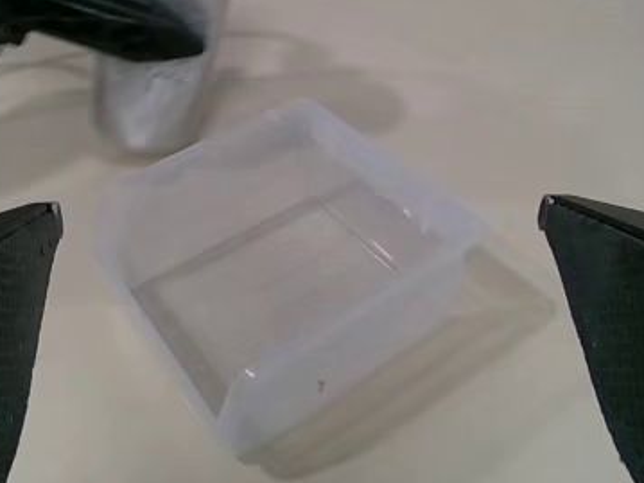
The point at (255, 474) is how far from the camera? Write numbers in words.
twenty-three centimetres
The point at (623, 270) is how far from the camera? Write numbers in words.
nine centimetres
The point at (296, 349) is how far from the camera? Write numbers in words.
twenty-one centimetres
The point at (6, 421) is how far from the camera? Write numbers in words.
eight centimetres
